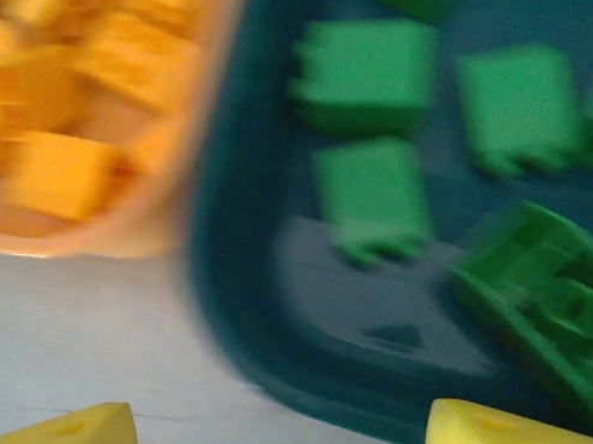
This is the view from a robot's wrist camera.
Operator: the depth at the spot at pixel x=26, y=252? Answer in a sentence.
Robot: The camera is 14.1 cm from the spot at pixel x=26, y=252.
Operator: If you stretched a string from the spot at pixel x=563, y=92 straight to the spot at pixel x=437, y=342, how long would it be? Tell me briefly.
Robot: Looks like 10.0 cm.
Operator: Give me the depth of the spot at pixel x=563, y=92. Answer in a sentence.
Robot: The depth is 17.5 cm.
Operator: How far does the spot at pixel x=437, y=342 lie from the point of view of this shot? Answer in a sentence.
Robot: The camera is 17.4 cm from the spot at pixel x=437, y=342.
Operator: Do you think the spot at pixel x=511, y=138 or the spot at pixel x=16, y=332 is closer to the camera? Tell me briefly.
Robot: The spot at pixel x=511, y=138.
Operator: closer to camera: the spot at pixel x=375, y=375 or the spot at pixel x=151, y=182? Answer in a sentence.
Robot: It looks like the spot at pixel x=151, y=182 is nearer.
Operator: Tell me the distance between the spot at pixel x=375, y=375 and the spot at pixel x=151, y=182. Tell me briefly.
Robot: About 10.2 cm, straight-line.
